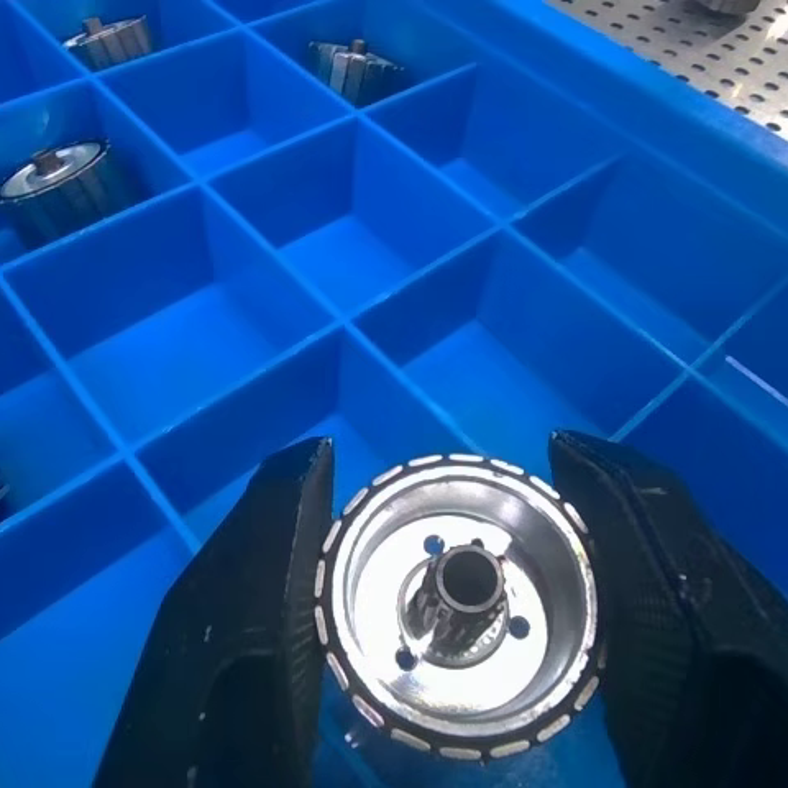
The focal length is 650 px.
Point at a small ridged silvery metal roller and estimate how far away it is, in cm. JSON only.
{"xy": [69, 187], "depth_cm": 17.0}
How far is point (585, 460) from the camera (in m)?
0.097
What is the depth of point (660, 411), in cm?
14.4
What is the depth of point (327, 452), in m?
0.107
